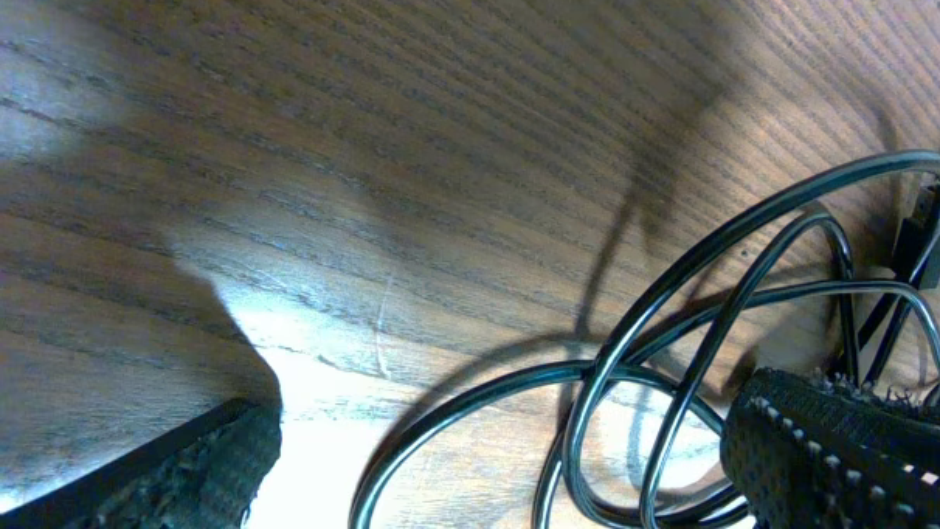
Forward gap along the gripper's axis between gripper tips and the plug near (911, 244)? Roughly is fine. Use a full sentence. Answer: In the gripper's forward direction, the gap from the tips to the plug near (911, 244) measures 8 centimetres.
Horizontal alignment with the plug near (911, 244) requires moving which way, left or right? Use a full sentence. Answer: In the photo, the plug near (911, 244) is found to the right of the gripper.
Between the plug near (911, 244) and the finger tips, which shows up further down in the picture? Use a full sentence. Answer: The finger tips are further down in the picture.
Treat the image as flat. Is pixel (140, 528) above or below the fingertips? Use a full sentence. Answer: Pixel (140, 528) appears below the fingertips in the image.
